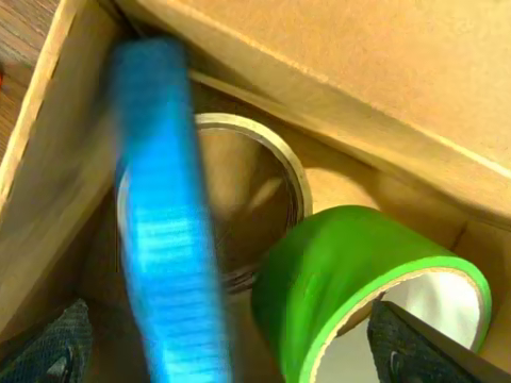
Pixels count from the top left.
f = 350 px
### Starting above the green tape roll at column 352, row 277, does the gripper need to move right in the image to reach the blue tape roll at column 166, row 213?
No

### By the rule that equal-sized things look smaller with distance, which of two equal-sized objects at these positions would seem largest, the green tape roll at column 352, row 277 or the tan roll at column 251, row 192?
The green tape roll

### Imagine walking toward the camera from a point far beyond both objects along its line of sight. Which would you reach first, the tan roll at column 251, row 192 or the green tape roll at column 352, row 277?
The tan roll

### Moving sideways, through which edge could the box at column 33, row 213 leave the frame only after the longer trip: right or left?
Right

### If the gripper swept sideways toward the green tape roll at column 352, row 277, which of its sides, right or left, would the gripper reach last, as seen from the camera?
Right

